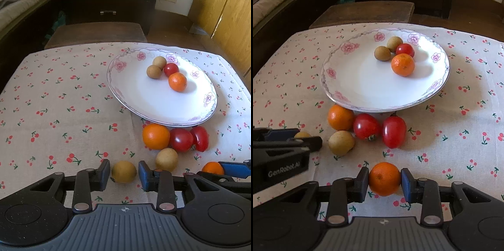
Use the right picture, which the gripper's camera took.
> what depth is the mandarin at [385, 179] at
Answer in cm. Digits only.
12.9
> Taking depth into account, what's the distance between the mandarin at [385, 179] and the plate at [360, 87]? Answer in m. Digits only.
0.145
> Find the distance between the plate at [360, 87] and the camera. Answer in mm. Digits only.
230
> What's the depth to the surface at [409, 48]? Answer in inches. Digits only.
9.0
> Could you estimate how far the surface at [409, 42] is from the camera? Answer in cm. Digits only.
25.3
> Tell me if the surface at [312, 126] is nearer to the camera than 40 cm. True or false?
true
